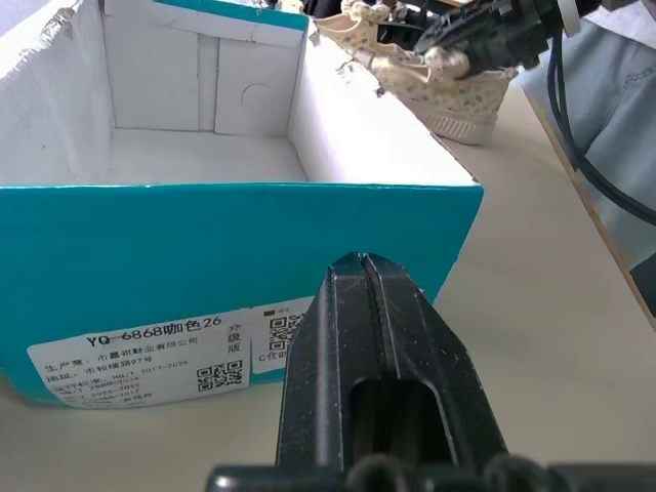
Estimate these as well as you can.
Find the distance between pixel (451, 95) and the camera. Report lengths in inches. Roughly 13.0 inches from the viewpoint.
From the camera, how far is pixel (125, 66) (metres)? 0.242 metres, roughly.
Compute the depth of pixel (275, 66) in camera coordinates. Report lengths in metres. Depth: 0.267 metres.
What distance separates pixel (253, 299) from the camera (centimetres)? I'd estimate 11.6 centimetres.
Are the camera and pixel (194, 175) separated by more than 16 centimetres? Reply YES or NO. YES.
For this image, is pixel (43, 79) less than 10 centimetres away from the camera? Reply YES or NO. NO.
